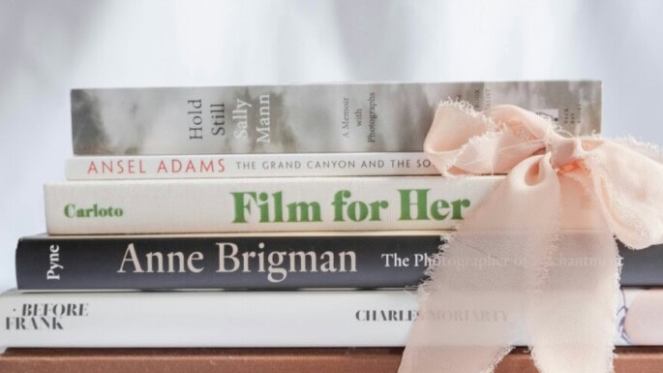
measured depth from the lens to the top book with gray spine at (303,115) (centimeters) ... 69
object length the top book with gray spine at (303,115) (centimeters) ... 23
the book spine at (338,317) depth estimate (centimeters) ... 67
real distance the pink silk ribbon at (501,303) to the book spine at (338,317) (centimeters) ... 7
